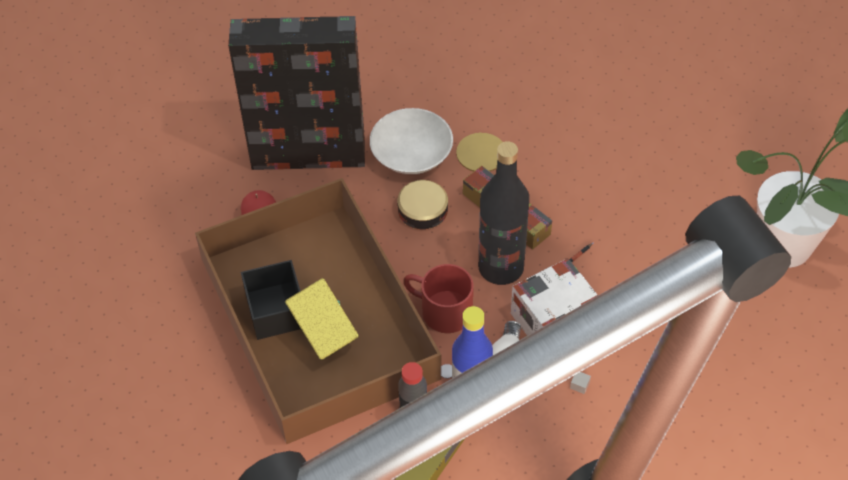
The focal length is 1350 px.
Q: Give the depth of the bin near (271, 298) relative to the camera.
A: 2.19 m or so.
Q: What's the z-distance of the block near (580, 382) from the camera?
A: Close to 2.08 m.
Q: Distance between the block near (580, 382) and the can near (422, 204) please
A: Roughly 0.41 m.
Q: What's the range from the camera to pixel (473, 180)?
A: About 2.28 m.
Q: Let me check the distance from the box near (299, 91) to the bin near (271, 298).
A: Best guess: 0.34 m.
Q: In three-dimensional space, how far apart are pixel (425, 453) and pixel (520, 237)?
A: It comes to 0.80 m.
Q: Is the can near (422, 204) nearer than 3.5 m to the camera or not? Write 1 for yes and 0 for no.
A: 1
